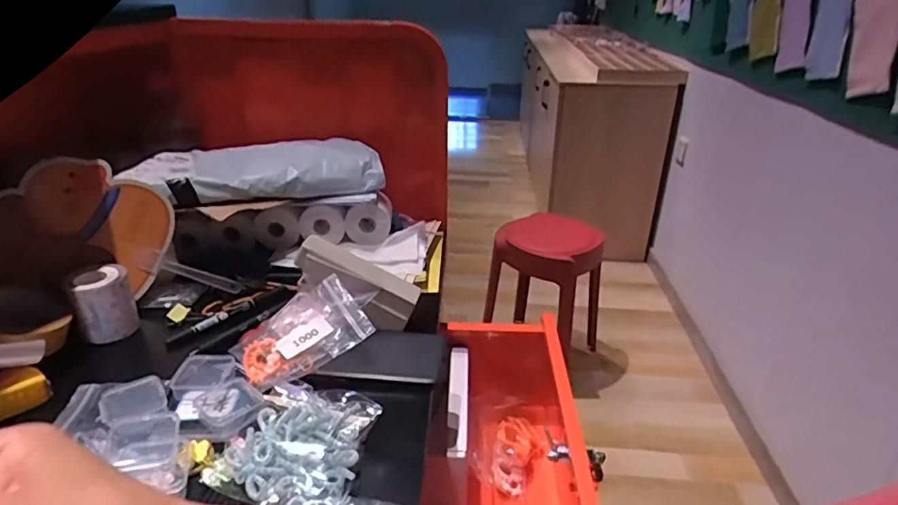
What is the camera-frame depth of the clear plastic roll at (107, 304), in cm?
54.7
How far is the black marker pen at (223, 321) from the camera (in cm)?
58.3
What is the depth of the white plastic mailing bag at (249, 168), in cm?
66.9
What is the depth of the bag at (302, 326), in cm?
51.0
